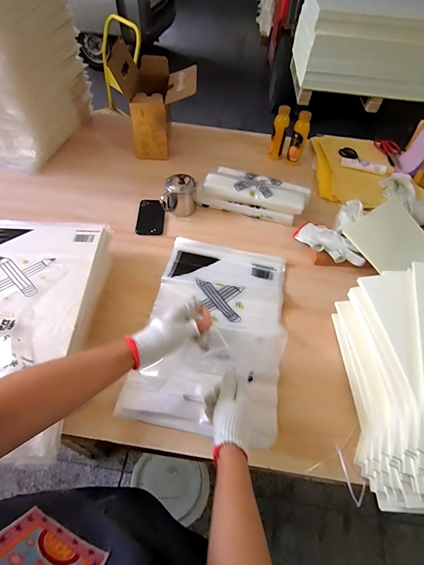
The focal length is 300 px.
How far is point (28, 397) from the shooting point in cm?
34.9

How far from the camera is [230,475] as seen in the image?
39.5cm

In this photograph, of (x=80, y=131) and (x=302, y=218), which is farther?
(x=80, y=131)

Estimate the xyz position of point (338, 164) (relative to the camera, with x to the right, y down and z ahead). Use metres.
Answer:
(0.442, -0.413, 1.065)

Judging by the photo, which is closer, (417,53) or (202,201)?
(202,201)

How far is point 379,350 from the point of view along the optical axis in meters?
0.528

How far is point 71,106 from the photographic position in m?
0.998

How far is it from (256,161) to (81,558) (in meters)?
1.114

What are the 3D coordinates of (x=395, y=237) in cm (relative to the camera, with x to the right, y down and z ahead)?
(50.7, -12.4, 84.1)

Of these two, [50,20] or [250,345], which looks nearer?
[250,345]

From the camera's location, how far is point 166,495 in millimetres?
957

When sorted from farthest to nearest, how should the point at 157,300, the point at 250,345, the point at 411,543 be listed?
the point at 411,543 > the point at 157,300 > the point at 250,345

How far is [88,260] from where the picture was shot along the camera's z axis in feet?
2.115

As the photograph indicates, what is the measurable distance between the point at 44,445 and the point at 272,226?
73.7 centimetres

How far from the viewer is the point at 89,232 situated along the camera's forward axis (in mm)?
696

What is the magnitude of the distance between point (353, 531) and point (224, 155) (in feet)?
4.565

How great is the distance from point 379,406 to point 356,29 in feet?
6.473

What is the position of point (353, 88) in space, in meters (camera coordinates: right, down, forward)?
(0.860, -1.181, 1.852)

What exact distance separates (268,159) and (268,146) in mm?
64

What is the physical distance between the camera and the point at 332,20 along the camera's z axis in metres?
1.651

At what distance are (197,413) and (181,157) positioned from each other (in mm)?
846

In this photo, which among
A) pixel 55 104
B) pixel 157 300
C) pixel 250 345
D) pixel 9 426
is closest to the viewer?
pixel 9 426

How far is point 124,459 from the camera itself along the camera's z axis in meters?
1.190
